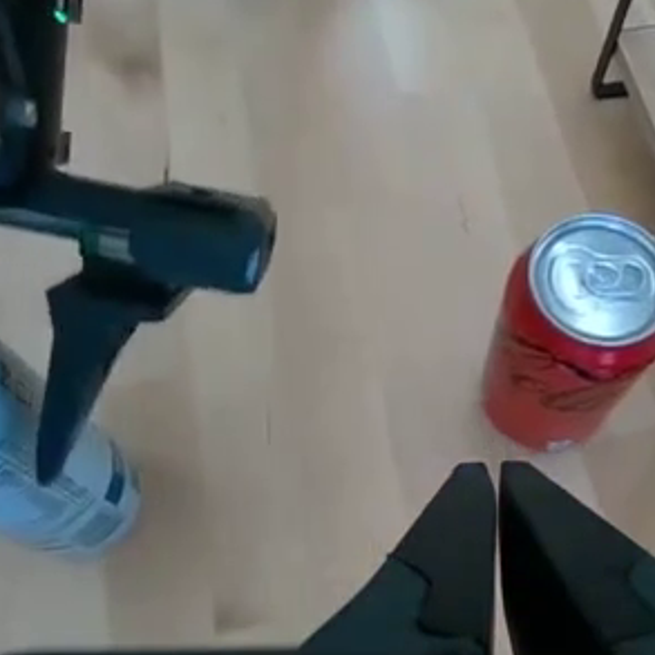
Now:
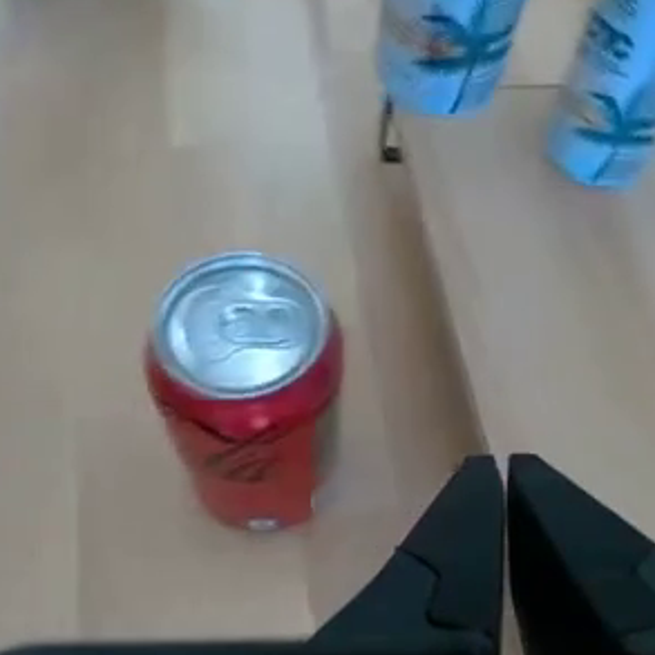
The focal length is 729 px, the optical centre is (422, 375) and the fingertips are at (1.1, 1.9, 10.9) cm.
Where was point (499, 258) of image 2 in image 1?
out of view
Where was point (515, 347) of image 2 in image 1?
out of view
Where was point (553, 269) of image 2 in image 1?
out of view
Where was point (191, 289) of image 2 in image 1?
[558, 241]
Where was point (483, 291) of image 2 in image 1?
out of view
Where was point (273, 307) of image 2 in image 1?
[629, 266]
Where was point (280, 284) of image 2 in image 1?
[634, 246]
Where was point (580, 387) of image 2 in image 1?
out of view
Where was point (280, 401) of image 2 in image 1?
[630, 352]
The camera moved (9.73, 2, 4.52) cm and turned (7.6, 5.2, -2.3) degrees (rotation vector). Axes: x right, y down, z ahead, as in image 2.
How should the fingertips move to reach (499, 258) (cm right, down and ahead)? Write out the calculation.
In image 1: out of view, so can't triangulate
Depth by eye ≈ 36.0 cm
Right of the camera = (x - centre x) * depth / focal length = (499 - 422) * 36.0 / 729 = 3.8 cm
Down from the camera = (y - centre y) * depth / focal length = (258 - 375) * 36.0 / 729 = -5.8 cm
From the fingertips = (right, down, depth) - fingertips = (3.8, -5.8, 36.0) - (1.1, 1.9, 10.9) = (2.7, -7.7, 25.1) cm
Between the fingers? no
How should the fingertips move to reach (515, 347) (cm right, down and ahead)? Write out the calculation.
In image 1: out of view, so can't triangulate
Depth by eye ≈ 33.4 cm
Right of the camera = (x - centre x) * depth / focal length = (515 - 422) * 33.4 / 729 = 4.3 cm
Down from the camera = (y - centre y) * depth / focal length = (347 - 375) * 33.4 / 729 = -1.3 cm
From the fingertips = (right, down, depth) - fingertips = (4.3, -1.3, 33.4) - (1.1, 1.9, 10.9) = (3.2, -3.2, 22.5) cm
Between the fingers? no
